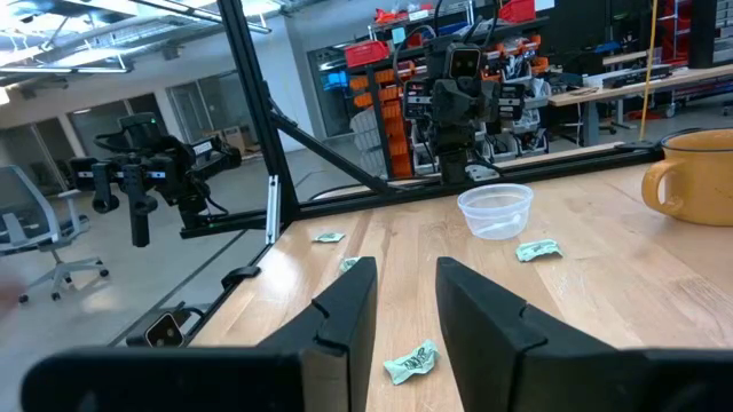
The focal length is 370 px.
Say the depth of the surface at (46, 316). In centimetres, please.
261

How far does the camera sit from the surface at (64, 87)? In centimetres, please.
494

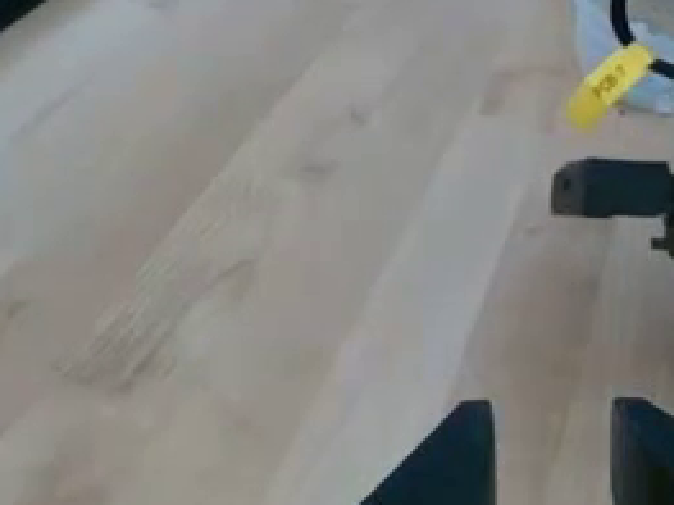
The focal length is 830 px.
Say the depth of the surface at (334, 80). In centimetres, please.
46

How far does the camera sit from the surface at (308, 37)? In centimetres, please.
49

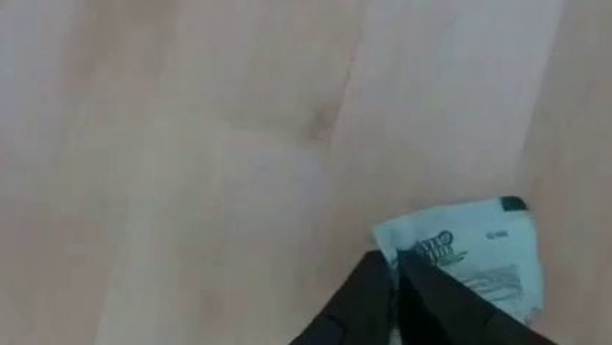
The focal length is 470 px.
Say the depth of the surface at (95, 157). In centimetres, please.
12

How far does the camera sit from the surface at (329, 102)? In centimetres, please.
12

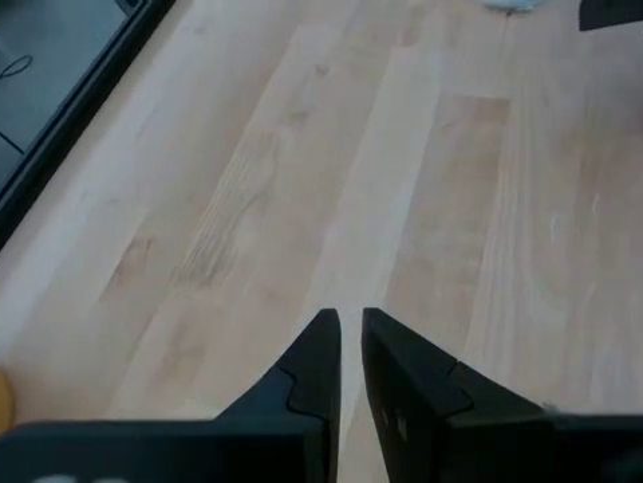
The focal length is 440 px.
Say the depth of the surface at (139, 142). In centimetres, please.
35

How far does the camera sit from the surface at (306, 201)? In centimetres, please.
29

